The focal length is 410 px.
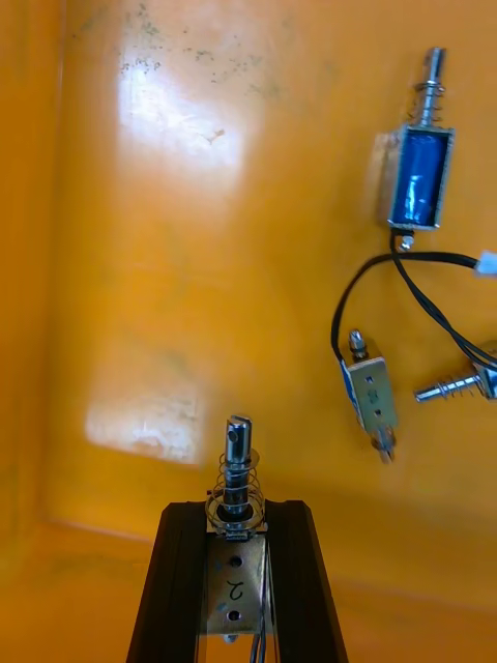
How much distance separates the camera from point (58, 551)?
0.606 feet

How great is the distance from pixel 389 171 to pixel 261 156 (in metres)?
0.04

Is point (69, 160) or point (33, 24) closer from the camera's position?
point (33, 24)

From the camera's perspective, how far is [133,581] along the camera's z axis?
7.05 inches

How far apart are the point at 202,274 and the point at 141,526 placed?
0.13m

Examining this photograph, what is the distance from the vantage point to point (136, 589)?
17.6cm

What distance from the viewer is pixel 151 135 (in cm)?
13.4

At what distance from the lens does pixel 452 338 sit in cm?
14.2

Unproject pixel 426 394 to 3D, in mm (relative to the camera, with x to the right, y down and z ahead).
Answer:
(71, 28, 154)

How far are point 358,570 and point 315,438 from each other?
0.08 meters

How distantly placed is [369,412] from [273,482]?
57 mm

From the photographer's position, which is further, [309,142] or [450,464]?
[450,464]

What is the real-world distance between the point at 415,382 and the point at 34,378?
150 mm

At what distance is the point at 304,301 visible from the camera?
0.15 m

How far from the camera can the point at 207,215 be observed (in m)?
0.14

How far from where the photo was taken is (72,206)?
0.14m

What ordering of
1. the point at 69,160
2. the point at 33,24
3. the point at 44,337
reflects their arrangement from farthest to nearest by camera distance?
the point at 44,337 → the point at 69,160 → the point at 33,24

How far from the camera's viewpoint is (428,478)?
173mm

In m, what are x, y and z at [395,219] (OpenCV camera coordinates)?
(0.048, -0.032, 0.125)

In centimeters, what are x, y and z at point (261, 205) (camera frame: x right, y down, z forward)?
(0.8, -4.0, 14.0)

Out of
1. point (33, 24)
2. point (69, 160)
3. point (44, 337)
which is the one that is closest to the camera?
point (33, 24)

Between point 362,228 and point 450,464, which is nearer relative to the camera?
point 362,228

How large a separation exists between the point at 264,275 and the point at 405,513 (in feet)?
0.41
